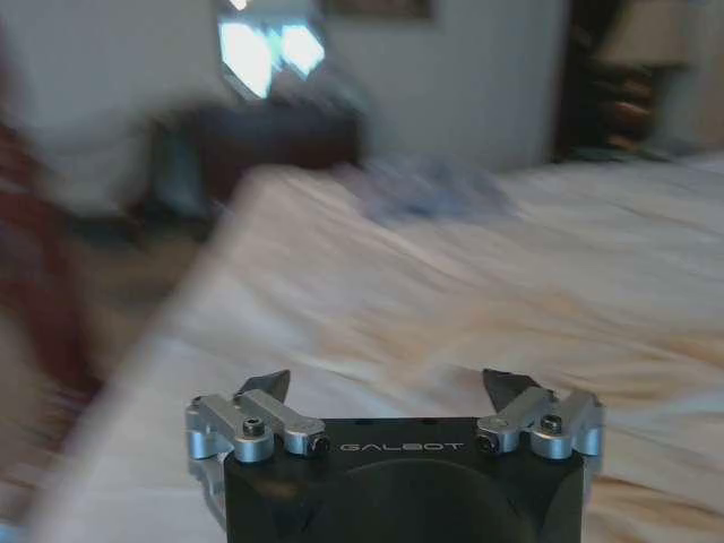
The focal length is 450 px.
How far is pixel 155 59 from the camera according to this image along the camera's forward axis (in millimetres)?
3044

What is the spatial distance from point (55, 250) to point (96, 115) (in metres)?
3.147

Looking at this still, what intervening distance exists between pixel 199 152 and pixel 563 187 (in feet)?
7.438

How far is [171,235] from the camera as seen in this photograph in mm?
3068

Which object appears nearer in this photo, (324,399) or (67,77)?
(324,399)

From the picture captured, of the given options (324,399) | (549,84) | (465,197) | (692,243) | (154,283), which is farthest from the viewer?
(549,84)

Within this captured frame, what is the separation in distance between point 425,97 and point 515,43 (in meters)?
0.770

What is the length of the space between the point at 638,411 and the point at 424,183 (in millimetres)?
781

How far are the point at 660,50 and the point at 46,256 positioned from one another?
8.433 ft

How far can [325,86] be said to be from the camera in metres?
2.823

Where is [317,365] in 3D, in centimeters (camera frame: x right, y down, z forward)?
(-5.2, 10.0, 50.2)

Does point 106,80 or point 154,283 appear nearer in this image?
point 154,283

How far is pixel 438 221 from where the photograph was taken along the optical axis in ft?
3.501

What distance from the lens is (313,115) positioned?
2.875 metres

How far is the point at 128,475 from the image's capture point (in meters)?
0.350

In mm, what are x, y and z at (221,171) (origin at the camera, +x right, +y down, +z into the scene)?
(-940, -698, 2932)

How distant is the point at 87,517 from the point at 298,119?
282.8 cm

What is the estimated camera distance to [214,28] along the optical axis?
3.022m

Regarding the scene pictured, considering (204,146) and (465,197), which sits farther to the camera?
(204,146)

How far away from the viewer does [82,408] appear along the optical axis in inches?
24.81

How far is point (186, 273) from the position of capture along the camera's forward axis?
96.11 inches

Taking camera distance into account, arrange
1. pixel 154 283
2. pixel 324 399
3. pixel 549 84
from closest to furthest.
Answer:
pixel 324 399 → pixel 154 283 → pixel 549 84

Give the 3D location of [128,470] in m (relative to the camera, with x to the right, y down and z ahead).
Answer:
(-0.189, 0.155, 0.356)
